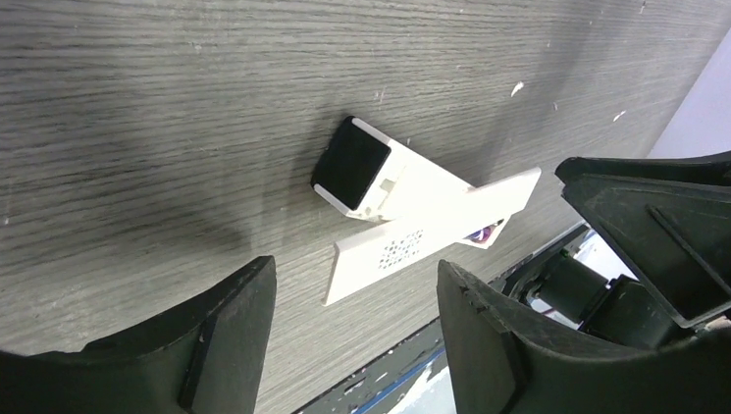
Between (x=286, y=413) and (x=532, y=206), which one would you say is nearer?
(x=286, y=413)

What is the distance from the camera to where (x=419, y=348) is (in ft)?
1.154

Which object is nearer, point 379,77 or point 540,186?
point 379,77

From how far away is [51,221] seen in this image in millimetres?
98

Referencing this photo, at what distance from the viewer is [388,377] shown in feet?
1.097

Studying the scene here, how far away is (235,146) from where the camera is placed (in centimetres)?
12.3

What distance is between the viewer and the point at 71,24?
0.082 metres

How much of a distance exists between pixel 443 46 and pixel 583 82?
0.171 metres

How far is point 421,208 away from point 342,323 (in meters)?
0.095

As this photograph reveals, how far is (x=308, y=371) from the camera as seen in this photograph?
0.767ft

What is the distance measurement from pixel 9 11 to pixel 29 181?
0.035 metres

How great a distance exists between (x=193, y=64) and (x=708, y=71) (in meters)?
0.706

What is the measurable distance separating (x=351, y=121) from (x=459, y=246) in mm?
173

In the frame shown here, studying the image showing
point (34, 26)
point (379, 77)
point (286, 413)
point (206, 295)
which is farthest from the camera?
point (286, 413)

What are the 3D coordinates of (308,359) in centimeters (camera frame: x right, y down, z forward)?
(-3.1, 8.2, 22.6)

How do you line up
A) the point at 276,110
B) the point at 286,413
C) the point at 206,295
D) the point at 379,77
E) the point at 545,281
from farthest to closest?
1. the point at 545,281
2. the point at 286,413
3. the point at 379,77
4. the point at 276,110
5. the point at 206,295

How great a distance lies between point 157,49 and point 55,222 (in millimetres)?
48

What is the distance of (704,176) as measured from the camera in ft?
0.726

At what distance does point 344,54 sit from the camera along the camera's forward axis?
13.3 cm

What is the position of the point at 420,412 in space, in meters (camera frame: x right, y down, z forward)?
(0.062, 0.233, 0.477)

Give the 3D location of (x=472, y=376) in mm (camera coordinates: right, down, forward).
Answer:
(25, 40, 100)

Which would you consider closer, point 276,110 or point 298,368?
point 276,110

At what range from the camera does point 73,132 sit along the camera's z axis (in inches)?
3.61
